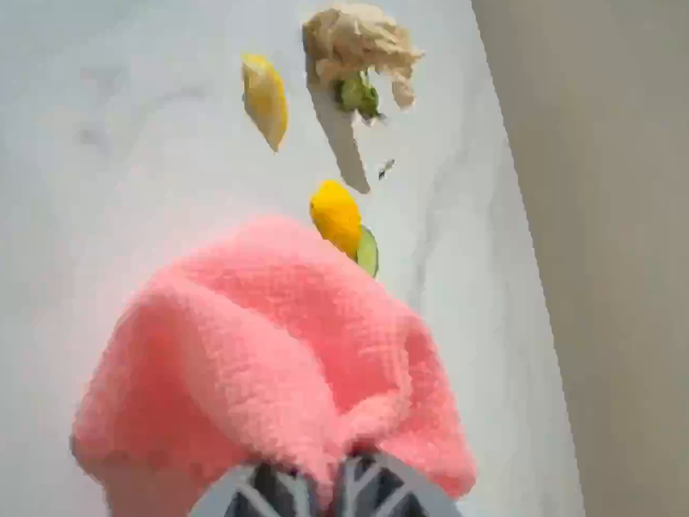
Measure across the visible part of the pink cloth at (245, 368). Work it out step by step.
Real size ≈ 8.7 cm
Edge pixels: (87, 384), (437, 349)
Size in pixels = sqrt((437 - 87)^2 + (384 - 349)^2) = 352 px
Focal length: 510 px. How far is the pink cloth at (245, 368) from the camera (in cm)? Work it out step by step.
Depth = focal length * real size / size in pixels = 510 * 8.7 / 352 = 12.6 cm
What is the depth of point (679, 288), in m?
0.847
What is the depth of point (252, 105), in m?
0.211
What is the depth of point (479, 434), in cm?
39.6
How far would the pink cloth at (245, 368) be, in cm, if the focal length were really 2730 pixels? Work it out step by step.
Depth = focal length * real size / size in pixels = 2730 * 8.7 / 352 = 67.5 cm
